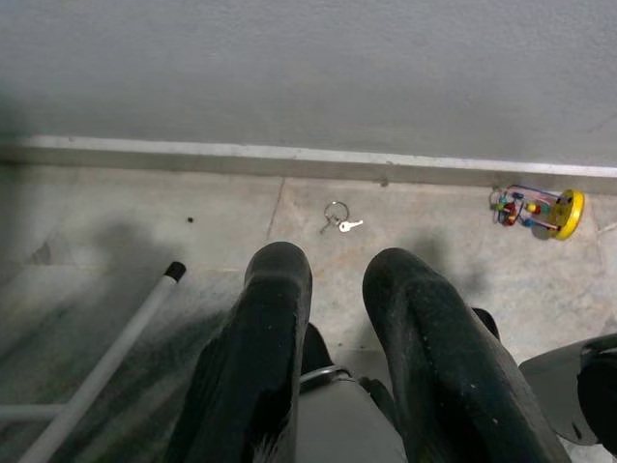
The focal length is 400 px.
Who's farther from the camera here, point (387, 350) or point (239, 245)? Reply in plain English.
I think point (239, 245).

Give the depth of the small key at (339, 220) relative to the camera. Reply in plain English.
Around 0.664 m.

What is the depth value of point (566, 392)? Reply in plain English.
0.360 m or so.

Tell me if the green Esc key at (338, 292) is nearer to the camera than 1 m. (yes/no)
I can't answer that: there isn't a green Esc key in the photo.

